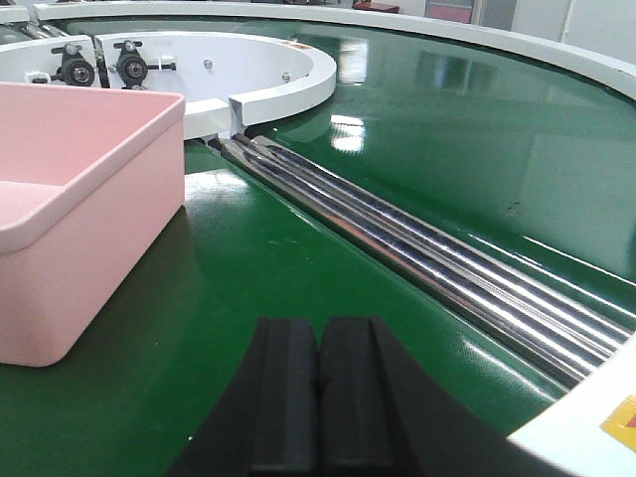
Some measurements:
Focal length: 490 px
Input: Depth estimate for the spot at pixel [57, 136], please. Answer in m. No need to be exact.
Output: 0.46 metres.
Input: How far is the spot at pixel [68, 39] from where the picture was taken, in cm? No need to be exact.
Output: 96 centimetres.
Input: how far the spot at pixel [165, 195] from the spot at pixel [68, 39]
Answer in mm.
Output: 734 millimetres.
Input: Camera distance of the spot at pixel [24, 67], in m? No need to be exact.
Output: 0.90 metres.
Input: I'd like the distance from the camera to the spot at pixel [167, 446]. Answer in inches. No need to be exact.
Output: 10 inches.
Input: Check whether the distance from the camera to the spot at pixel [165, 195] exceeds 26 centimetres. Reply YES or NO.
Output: YES.
